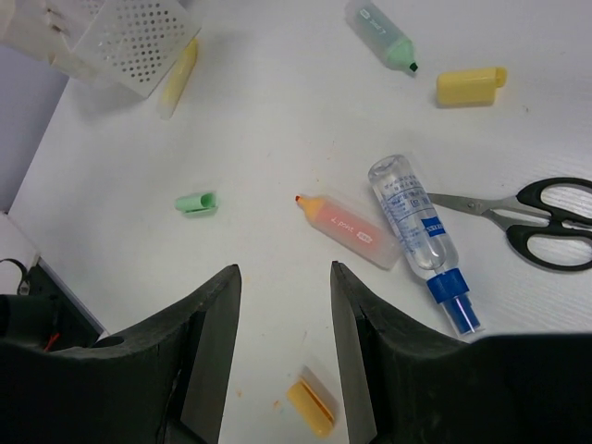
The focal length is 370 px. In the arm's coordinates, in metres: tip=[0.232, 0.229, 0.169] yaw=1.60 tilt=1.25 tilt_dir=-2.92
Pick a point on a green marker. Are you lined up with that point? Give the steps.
Green marker: pixel (376, 31)
Where the gripper would land if lowered vertically: (391, 305)
Error right in the picture ~ 0.017 m (measured in the arm's xy plane; from this camera angle, the point appears left of the landing spot)
Error up in the picture ~ 0.227 m
Picture right, in the arm's axes = (cos(yaw), sin(yaw)) = (cos(1.60), sin(1.60)) = (-0.029, 1.000)
Picture up, in the arm's axes = (-sin(yaw), cos(yaw)) = (-1.000, -0.029)
Move = error right * picture right + error up * picture up = 0.017 * (-0.029, 1.000) + 0.227 * (-1.000, -0.029) = (-0.227, 0.010) m
Goal = tip + move = (0.232, 0.229) + (-0.227, 0.010) = (0.005, 0.239) m
Length of the move = sqrt((-0.227)**2 + 0.010**2) = 0.227 m
Lined up (within 0.02 m)? 0.227 >= 0.02, so no
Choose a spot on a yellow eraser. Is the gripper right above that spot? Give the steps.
Yellow eraser: pixel (301, 395)
Where the gripper would land if lowered vertically: (391, 305)
Error right in the picture ~ -0.070 m
Error up in the picture ~ -0.062 m
Picture right, in the arm's axes = (cos(yaw), sin(yaw)) = (cos(1.60), sin(1.60)) = (-0.029, 1.000)
Picture up, in the arm's axes = (-sin(yaw), cos(yaw)) = (-1.000, -0.029)
Move = error right * picture right + error up * picture up = -0.070 * (-0.029, 1.000) + (-0.062) * (-1.000, -0.029) = (0.064, -0.068) m
Goal = tip + move = (0.232, 0.229) + (0.064, -0.068) = (0.296, 0.161) m
Length of the move = sqrt(0.064**2 + (-0.068)**2) = 0.093 m
Lined up (within 0.02 m)? 0.093 >= 0.02, so no
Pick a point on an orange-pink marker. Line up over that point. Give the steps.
Orange-pink marker: pixel (376, 245)
Where the gripper would land if lowered vertically: (391, 305)
Error right in the picture ~ -0.003 m
Error up in the picture ~ 0.043 m
Picture right, in the arm's axes = (cos(yaw), sin(yaw)) = (cos(1.60), sin(1.60)) = (-0.029, 1.000)
Picture up, in the arm's axes = (-sin(yaw), cos(yaw)) = (-1.000, -0.029)
Move = error right * picture right + error up * picture up = -0.003 * (-0.029, 1.000) + 0.043 * (-1.000, -0.029) = (-0.043, -0.004) m
Goal = tip + move = (0.232, 0.229) + (-0.043, -0.004) = (0.189, 0.225) m
Length of the move = sqrt((-0.043)**2 + (-0.004)**2) = 0.043 m
Lined up already (within 0.02 m)? 0.043 >= 0.02, so no
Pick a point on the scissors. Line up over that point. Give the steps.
Scissors: pixel (527, 203)
Where the gripper would land if lowered vertically: (391, 305)
Error right in the picture ~ 0.098 m
Error up in the picture ~ 0.059 m
Picture right, in the arm's axes = (cos(yaw), sin(yaw)) = (cos(1.60), sin(1.60)) = (-0.029, 1.000)
Picture up, in the arm's axes = (-sin(yaw), cos(yaw)) = (-1.000, -0.029)
Move = error right * picture right + error up * picture up = 0.098 * (-0.029, 1.000) + 0.059 * (-1.000, -0.029) = (-0.062, 0.096) m
Goal = tip + move = (0.232, 0.229) + (-0.062, 0.096) = (0.170, 0.325) m
Length of the move = sqrt((-0.062)**2 + 0.096**2) = 0.114 m
Lined up already (within 0.02 m)? 0.114 >= 0.02, so no
